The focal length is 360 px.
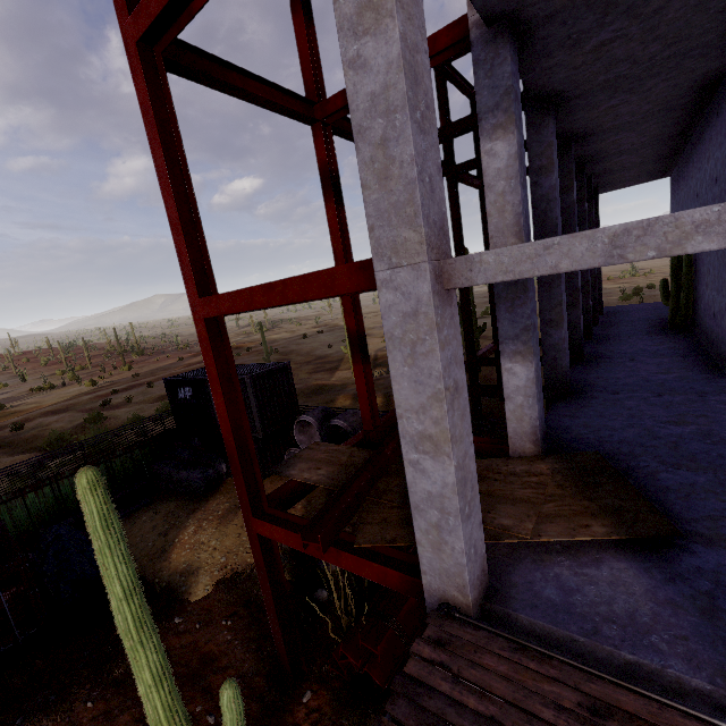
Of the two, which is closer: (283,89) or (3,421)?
(283,89)

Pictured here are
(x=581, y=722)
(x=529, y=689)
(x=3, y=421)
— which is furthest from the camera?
(x=3, y=421)

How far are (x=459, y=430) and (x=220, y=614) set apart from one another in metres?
9.59

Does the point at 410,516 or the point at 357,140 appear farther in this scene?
the point at 410,516

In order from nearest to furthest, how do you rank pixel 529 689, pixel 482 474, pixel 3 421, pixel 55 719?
1. pixel 529 689
2. pixel 482 474
3. pixel 55 719
4. pixel 3 421

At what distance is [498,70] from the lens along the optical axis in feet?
19.9

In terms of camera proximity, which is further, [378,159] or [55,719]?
[55,719]

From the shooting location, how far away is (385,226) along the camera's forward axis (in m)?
3.55

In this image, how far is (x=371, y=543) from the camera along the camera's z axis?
5.38 m

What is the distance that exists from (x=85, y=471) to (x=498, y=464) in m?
6.40

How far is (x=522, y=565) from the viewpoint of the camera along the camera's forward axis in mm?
4777

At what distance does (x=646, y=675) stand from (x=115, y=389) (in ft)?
235

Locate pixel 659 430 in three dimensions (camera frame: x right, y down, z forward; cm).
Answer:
(623, 142, 763)

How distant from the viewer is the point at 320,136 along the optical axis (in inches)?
333

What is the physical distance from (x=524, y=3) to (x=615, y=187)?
23051 mm

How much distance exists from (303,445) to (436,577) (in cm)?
1167

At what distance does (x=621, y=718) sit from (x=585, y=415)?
7.14 m

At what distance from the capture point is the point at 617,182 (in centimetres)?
2142

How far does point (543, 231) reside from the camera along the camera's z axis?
971cm

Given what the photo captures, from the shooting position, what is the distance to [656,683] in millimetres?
3432

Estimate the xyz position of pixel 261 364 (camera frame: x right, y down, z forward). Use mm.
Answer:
(-4672, 78, 16703)

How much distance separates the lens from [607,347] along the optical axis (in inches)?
587

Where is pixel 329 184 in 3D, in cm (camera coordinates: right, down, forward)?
(-80, -425, 864)
